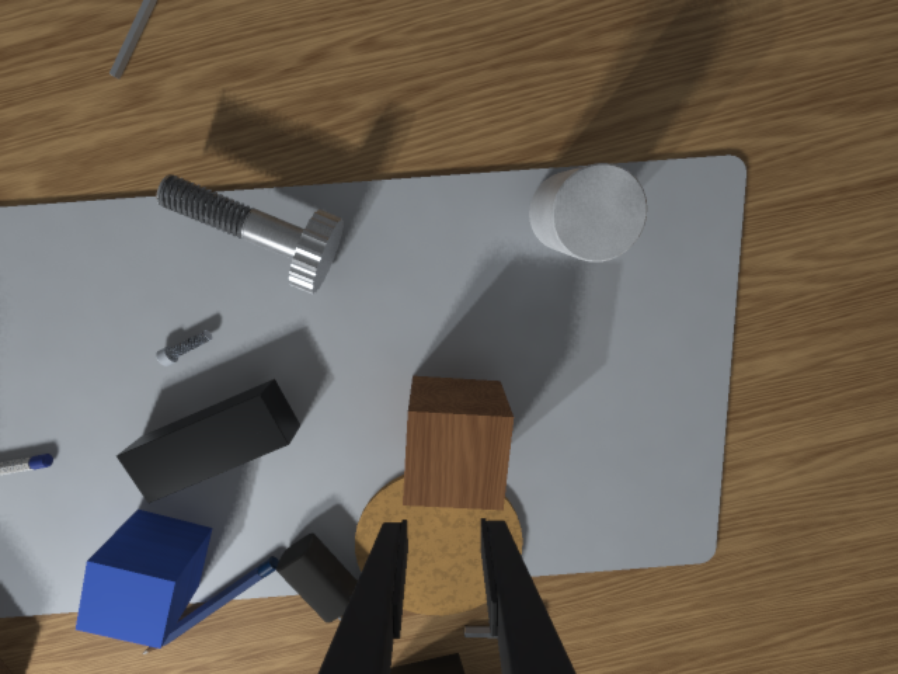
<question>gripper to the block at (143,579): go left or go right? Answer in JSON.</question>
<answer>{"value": "left"}</answer>
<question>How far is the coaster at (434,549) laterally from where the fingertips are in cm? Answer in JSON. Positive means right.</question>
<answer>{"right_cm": -0.5}</answer>
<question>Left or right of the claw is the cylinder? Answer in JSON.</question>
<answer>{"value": "right"}</answer>
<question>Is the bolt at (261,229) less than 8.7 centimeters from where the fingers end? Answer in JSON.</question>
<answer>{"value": false}</answer>
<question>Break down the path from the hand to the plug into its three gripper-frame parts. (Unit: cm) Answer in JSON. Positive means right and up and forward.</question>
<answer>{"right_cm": -7.0, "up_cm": -10.3, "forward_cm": 10.2}</answer>
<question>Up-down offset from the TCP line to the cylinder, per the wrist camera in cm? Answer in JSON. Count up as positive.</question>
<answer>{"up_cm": 9.6}</answer>
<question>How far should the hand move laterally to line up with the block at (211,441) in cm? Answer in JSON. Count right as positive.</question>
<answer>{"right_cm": -11.7}</answer>
